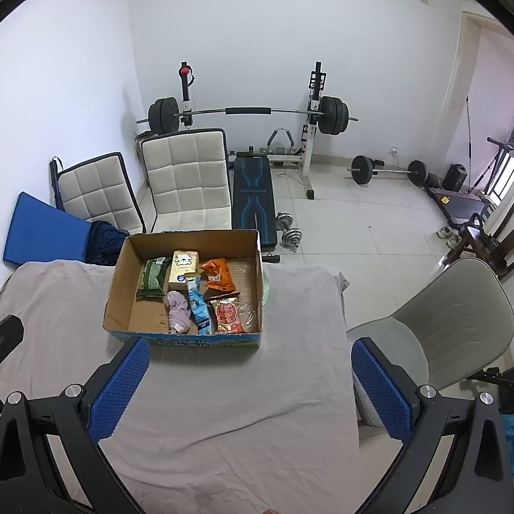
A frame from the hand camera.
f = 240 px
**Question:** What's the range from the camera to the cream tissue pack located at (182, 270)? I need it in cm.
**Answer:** 58.8 cm

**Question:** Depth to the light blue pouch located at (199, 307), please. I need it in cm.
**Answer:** 54.9 cm

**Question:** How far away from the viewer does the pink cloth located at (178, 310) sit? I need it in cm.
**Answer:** 53.5 cm

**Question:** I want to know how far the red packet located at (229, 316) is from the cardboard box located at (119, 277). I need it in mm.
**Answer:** 281 mm

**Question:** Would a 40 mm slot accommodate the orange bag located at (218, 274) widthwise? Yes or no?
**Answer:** no

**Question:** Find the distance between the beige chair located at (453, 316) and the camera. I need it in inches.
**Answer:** 24.8 in

